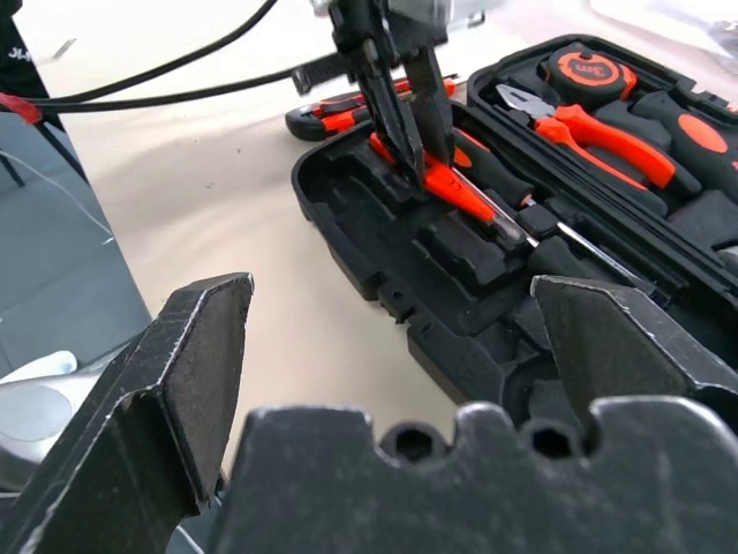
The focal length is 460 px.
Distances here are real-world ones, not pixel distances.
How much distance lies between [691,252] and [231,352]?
259mm

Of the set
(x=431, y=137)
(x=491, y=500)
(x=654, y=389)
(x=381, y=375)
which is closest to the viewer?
(x=491, y=500)

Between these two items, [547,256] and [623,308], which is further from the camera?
[547,256]

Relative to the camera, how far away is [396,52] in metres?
0.237

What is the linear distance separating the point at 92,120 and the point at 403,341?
30.7 cm

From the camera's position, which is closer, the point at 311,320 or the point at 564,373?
the point at 564,373

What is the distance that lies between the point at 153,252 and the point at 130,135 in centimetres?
12.5

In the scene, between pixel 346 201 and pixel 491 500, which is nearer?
pixel 491 500

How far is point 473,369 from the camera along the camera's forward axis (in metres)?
0.215

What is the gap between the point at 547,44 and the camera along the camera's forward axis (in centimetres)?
36.5

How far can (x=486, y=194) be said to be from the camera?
0.933 feet

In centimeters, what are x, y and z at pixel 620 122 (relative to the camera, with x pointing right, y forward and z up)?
(17.5, 31.3, 10.3)

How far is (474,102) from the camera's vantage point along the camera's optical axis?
12.84 inches

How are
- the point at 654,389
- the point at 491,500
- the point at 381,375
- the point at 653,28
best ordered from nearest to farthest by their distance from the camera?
the point at 491,500 < the point at 654,389 < the point at 381,375 < the point at 653,28

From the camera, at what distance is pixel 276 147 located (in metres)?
0.343

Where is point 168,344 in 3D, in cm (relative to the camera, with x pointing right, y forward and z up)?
(-2.7, 6.4, -1.0)

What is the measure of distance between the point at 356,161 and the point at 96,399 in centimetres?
26.2

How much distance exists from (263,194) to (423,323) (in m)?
0.153

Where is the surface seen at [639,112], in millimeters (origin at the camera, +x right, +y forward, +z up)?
(194, 323, 113)

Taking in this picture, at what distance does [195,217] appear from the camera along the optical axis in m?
0.303

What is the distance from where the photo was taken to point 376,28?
0.234 m

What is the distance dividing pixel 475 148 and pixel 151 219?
8.60 inches

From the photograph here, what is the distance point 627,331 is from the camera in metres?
0.069
